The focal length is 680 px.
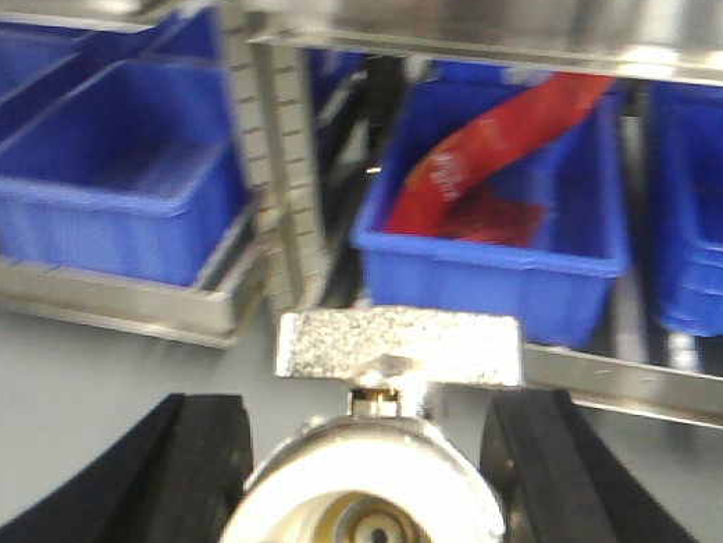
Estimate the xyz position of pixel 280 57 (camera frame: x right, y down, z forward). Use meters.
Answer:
(-0.102, -0.268, 0.851)

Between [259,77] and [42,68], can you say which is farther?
[42,68]

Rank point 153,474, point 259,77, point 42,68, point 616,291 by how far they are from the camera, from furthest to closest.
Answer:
point 42,68 → point 616,291 → point 259,77 → point 153,474

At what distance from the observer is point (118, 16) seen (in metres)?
0.698

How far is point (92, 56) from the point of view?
1.373 m

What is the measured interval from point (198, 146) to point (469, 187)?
1.824 ft

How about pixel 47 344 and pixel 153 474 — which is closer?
pixel 153 474

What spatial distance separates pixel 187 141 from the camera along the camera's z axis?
139.2 centimetres

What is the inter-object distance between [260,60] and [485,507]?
778mm

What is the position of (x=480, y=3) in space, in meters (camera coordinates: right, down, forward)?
(0.106, -0.239, 0.608)

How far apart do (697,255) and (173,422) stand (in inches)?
37.05

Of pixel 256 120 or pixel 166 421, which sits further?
pixel 256 120

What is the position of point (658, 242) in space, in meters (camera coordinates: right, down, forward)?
(0.456, -0.044, 1.068)

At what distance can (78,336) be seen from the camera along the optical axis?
3.959 feet

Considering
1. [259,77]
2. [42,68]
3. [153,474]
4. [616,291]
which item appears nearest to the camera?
[153,474]

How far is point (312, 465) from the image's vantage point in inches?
4.45

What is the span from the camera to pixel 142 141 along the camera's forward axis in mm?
1407

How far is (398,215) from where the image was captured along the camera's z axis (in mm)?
1114

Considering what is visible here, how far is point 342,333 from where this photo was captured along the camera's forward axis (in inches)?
6.41

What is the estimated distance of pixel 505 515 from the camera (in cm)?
10.5

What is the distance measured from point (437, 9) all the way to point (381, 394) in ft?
1.811

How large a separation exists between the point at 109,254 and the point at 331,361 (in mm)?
1032

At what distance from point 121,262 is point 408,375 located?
1050 mm
